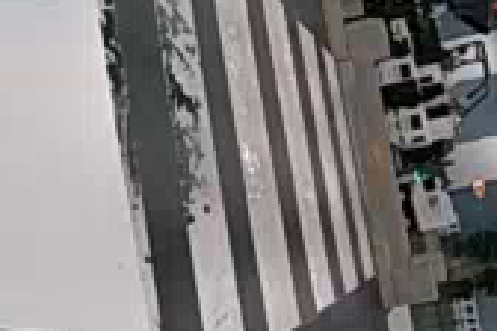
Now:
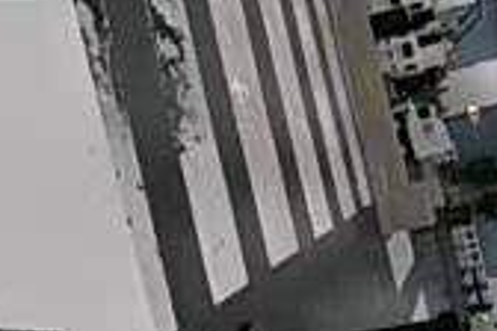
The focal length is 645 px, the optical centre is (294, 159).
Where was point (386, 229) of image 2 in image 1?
[387, 303]
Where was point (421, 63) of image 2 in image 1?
[429, 135]
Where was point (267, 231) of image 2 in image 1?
[269, 305]
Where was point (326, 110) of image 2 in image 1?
[334, 181]
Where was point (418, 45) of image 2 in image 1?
[427, 118]
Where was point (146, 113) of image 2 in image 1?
[159, 181]
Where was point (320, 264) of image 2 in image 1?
out of view
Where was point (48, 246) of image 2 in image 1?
out of view
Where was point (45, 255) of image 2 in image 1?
out of view
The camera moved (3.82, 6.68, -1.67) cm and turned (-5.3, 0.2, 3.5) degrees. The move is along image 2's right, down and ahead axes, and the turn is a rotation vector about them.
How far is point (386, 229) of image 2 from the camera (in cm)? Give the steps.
In image 1: (387, 303)
Lens distortion: small
Without the rotation = (387, 303) rotated by (5.3, -0.2, -3.5) degrees = (390, 236)
Parallax in y = 236 − 229 = 7 px, too small to triangulate
Depth by eye ≈ 663.3 cm
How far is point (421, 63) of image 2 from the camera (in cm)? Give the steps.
In image 1: (429, 135)
Lens distortion: small
Without the rotation = (429, 135) rotated by (5.3, -0.2, -3.5) degrees = (424, 67)
Parallax in y = 67 − 63 = 4 px, too small to triangulate
Depth by eye ≈ 950.8 cm
